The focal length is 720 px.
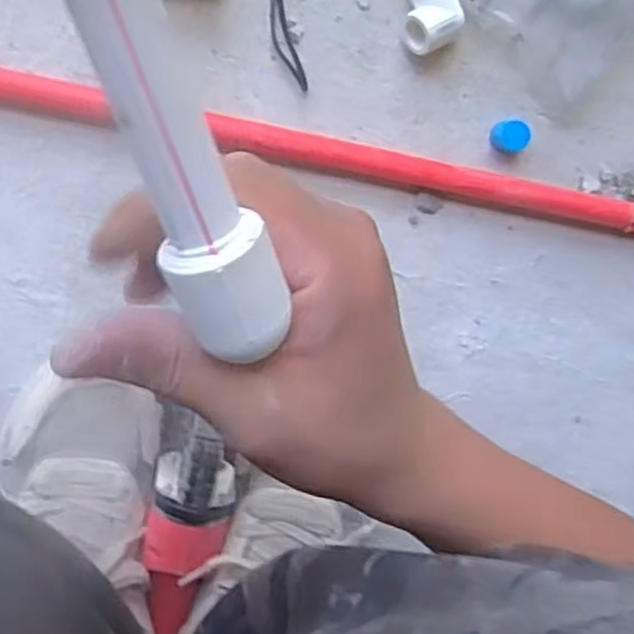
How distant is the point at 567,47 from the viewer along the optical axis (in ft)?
1.673

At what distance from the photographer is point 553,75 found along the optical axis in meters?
0.518

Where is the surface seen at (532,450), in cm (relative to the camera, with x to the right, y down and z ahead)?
(16.5, 10.0, 58.4)

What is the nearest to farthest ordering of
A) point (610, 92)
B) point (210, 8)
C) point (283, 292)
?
point (283, 292)
point (210, 8)
point (610, 92)

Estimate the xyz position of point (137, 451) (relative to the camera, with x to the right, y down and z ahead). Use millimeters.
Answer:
(-119, 87, 487)

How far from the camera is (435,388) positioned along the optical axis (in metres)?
0.561

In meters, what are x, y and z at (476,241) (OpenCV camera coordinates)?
(0.118, -0.057, 0.543)

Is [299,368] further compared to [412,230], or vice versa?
[412,230]

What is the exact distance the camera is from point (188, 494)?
458 mm

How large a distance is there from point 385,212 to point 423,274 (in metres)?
0.055

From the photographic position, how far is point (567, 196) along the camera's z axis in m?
0.529

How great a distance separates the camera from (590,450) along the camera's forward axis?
0.591 m

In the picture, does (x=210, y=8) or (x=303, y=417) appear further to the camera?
(x=210, y=8)

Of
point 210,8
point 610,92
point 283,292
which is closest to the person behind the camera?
point 283,292

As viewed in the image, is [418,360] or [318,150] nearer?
[318,150]

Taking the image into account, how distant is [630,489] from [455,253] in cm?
23.7

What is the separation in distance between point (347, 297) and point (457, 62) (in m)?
0.359

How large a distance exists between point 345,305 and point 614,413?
442mm

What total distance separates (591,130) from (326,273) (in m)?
0.402

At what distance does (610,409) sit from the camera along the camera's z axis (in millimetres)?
589

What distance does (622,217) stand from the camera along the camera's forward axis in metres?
0.533

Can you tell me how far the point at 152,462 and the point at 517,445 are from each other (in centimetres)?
27.8

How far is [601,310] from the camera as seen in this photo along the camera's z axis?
22.35 inches
